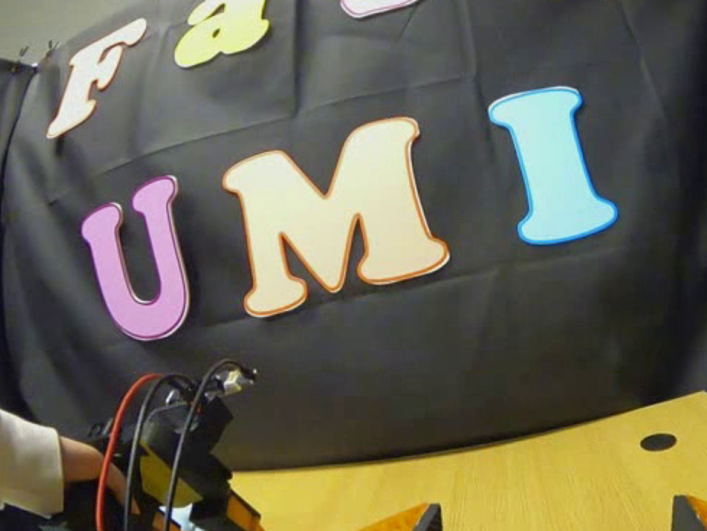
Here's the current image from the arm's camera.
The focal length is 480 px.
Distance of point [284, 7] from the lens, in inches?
Approximately 33.2 inches.
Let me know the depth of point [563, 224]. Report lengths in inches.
It's about 26.3 inches away.
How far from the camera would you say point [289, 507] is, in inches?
It's about 27.3 inches away.
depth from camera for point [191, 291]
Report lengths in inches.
The camera is 33.1 inches from point [191, 291].
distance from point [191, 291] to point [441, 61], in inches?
Somewhere around 25.3 inches.
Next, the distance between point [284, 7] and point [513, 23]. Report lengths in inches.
Estimated: 18.9 inches.
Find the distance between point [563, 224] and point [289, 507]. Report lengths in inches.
About 27.7 inches.
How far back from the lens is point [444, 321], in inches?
Around 28.3 inches.
